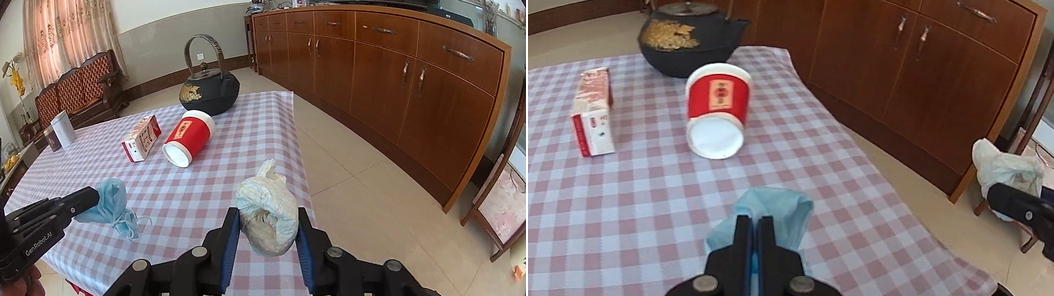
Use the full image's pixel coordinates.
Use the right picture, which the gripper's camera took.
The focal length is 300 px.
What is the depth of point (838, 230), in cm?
23.4
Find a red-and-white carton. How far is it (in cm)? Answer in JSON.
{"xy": [593, 113], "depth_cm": 24.4}
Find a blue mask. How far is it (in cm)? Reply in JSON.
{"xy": [779, 214], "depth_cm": 12.8}
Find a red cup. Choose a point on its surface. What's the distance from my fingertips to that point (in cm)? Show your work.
Where the fingertips would meet: pixel (752, 226), depth ≈ 13.1 cm
Red cup: pixel (719, 116), depth ≈ 25.6 cm
Ahead = object depth - fingertip depth = 25.6 - 13.1 = 12.5 cm
Right of the fingertips ≈ -2.9 cm
Down from the fingertips ≈ -6.2 cm
Straight-line distance = sqrt(ahead^2 + right^2 + down^2) = sqrt(12.5^2 + (-2.9)^2 + (-6.2)^2) = 14.3 cm
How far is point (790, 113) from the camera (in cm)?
37.1
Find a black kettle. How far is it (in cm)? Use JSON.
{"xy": [689, 44], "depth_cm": 36.2}
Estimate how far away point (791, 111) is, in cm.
37.1
